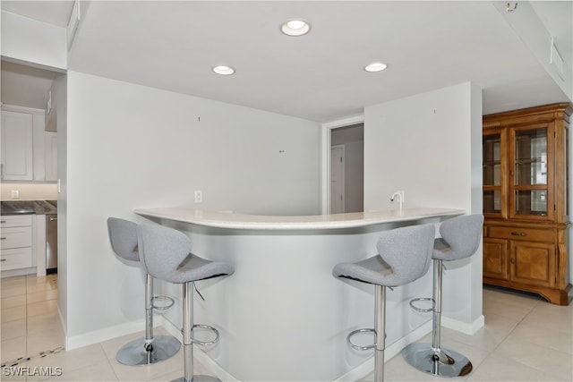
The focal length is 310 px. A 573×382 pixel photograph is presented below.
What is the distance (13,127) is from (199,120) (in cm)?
312

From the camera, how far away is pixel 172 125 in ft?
9.77

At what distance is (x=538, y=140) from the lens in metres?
3.55

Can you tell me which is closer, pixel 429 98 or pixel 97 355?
pixel 97 355

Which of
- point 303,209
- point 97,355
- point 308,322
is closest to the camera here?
point 308,322

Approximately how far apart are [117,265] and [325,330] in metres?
1.86

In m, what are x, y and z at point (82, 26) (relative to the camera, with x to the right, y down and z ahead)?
(-1.16, -0.94, 1.80)

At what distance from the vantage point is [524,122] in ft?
11.6

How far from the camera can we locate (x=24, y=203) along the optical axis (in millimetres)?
4664

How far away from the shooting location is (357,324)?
7.06ft

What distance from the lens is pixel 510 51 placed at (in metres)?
2.10

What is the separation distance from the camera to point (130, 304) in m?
2.76

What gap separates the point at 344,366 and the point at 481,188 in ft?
6.67

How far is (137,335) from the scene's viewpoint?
271 centimetres

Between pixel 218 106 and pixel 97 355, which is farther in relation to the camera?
pixel 218 106

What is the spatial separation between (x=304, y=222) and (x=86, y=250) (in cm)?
193

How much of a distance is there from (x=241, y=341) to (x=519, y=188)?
11.6 feet

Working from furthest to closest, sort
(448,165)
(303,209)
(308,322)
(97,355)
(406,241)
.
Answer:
(303,209) > (448,165) > (97,355) > (308,322) > (406,241)

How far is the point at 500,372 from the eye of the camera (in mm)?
2174

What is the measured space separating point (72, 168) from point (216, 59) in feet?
4.68

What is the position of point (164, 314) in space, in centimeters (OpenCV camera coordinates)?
(-112, 113, 287)

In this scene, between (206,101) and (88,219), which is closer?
(88,219)

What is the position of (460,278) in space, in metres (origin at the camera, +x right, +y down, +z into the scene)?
(1.58, 0.79, 2.85)
